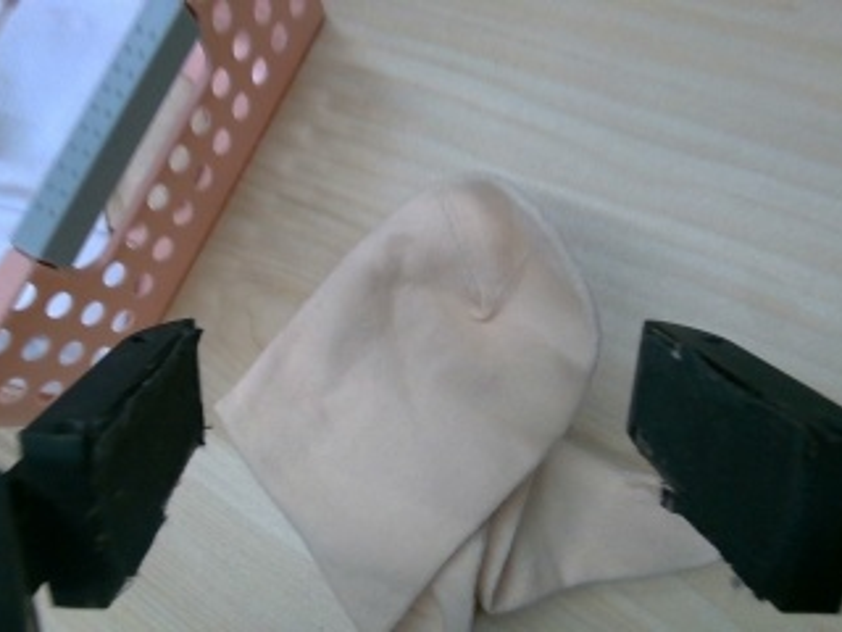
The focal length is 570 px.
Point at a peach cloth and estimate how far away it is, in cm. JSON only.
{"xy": [398, 412], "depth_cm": 18.3}
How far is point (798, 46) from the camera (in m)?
0.18
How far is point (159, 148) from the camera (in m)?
0.18
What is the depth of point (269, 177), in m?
0.23
